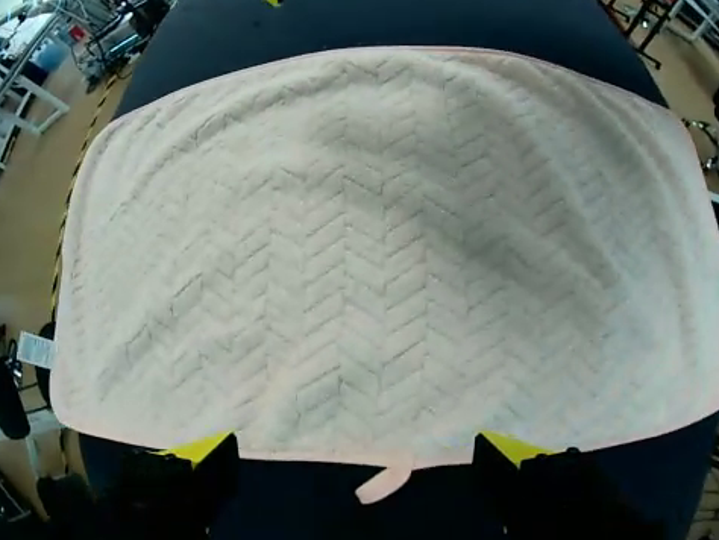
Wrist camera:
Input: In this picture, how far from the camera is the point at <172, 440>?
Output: 18.2cm
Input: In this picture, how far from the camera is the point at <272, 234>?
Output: 20.8cm
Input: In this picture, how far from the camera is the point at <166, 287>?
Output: 20.9cm
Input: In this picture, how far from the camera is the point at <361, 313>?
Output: 19.1cm
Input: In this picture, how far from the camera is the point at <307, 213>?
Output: 20.8cm
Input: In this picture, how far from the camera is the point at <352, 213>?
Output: 20.5cm
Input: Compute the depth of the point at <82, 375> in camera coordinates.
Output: 20.2cm
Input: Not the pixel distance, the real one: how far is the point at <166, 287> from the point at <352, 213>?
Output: 14.7cm
